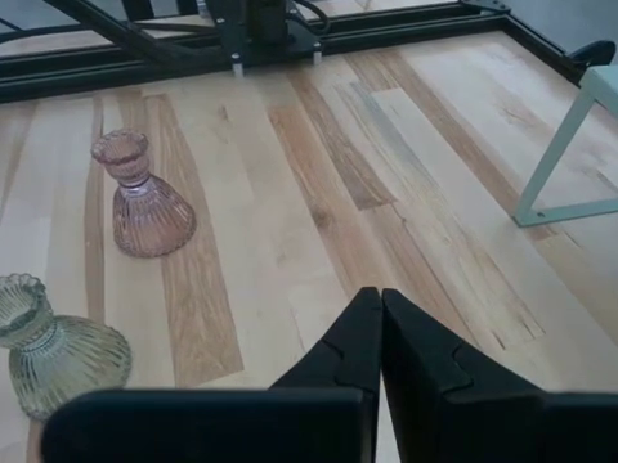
Question: distance camera the spot at <528, 165>
Roughly is fine.
Answer: The depth of the spot at <528, 165> is 42 cm.

Question: Which one is less deep in the scene, the spot at <591, 72> or the spot at <52, 136>?
Answer: Depth-wise, of the spot at <591, 72> and the spot at <52, 136>, the nearer is the spot at <591, 72>.

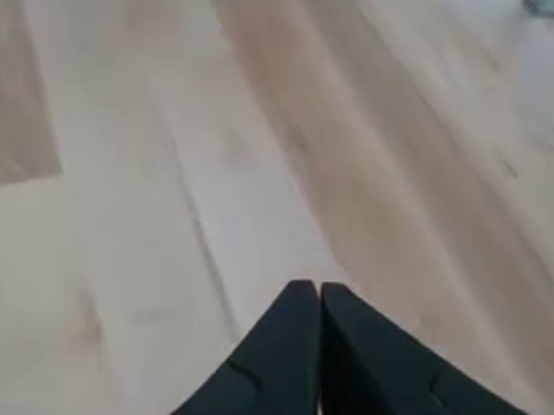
Question: distance camera the spot at <362, 235>
Roughly is fine.
Answer: The depth of the spot at <362, 235> is 25 cm.

Question: Which one is less deep in the scene, the spot at <350, 26> or the spot at <161, 245>?
Answer: Depth-wise, of the spot at <350, 26> and the spot at <161, 245>, the nearer is the spot at <161, 245>.

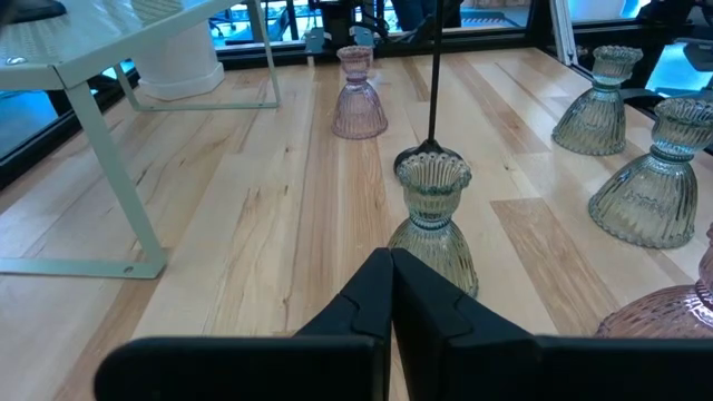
Question: distance camera the spot at <400, 299>
Roughly is fine.
Answer: The depth of the spot at <400, 299> is 9 cm.

Question: Which one is less deep in the scene, the spot at <133, 72> or the spot at <70, 373>?
Answer: Depth-wise, of the spot at <133, 72> and the spot at <70, 373>, the nearer is the spot at <70, 373>.

